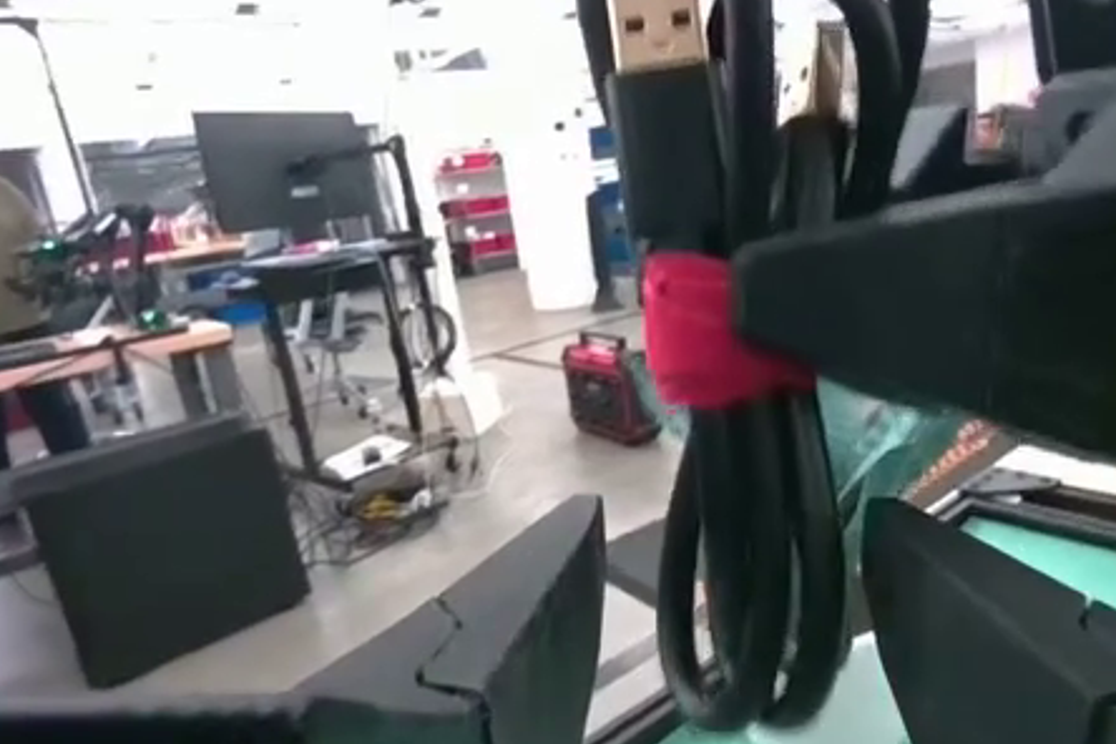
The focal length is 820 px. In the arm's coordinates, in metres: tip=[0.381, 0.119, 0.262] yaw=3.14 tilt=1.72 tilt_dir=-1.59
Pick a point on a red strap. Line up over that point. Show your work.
Red strap: pixel (715, 370)
Going straight down, the gripper lands at: (738, 529)
Gap right in the image ≈ -0.002 m
Gap up in the image ≈ -0.006 m (as if seen from straight overhead; perspective puts the point's pixel above the landing spot)
Image right, in the arm's axes = (cos(yaw), sin(yaw)) = (cos(3.14), sin(3.14)) = (-1.000, 0.002)
Image up, in the arm's axes = (-sin(yaw), cos(yaw)) = (-0.002, -1.000)
Move = gap right × image right + gap up × image up = -0.002 × (-1.000, 0.002) + (-0.006) × (-0.002, -1.000) = (0.002, 0.006) m
New position = tip + move = (0.381, 0.119) + (0.002, 0.006) = (0.383, 0.125) m
Length of the move = √(0.002² + 0.006²) = 0.006 m
Already lined up (within 0.02 m)? 0.006 < 0.02, so yes
